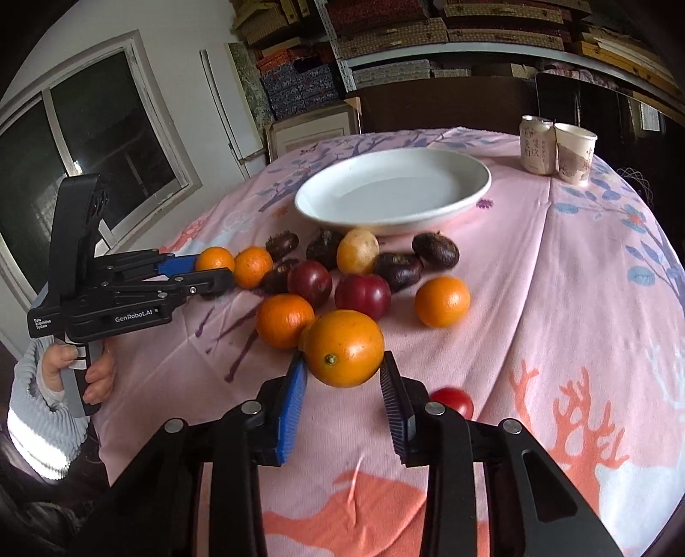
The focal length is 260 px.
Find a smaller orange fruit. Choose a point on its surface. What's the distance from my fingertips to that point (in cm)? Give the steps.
Where the fingertips would meet: at (346, 364), depth ≈ 12.9 cm
Smaller orange fruit: at (345, 349), depth ≈ 10.1 cm
Forward = object depth - fingertip depth = 10.1 - 12.9 = -2.8 cm
Right of the fingertips ≈ -0.1 cm
Down from the fingertips ≈ -1.4 cm
Straight-line distance = sqrt(forward^2 + right^2 + down^2) = sqrt((-2.8)^2 + (-0.1)^2 + (-1.4)^2) = 3.1 cm
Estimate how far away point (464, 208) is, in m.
0.234
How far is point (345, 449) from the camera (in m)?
0.132
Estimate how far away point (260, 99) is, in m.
1.313
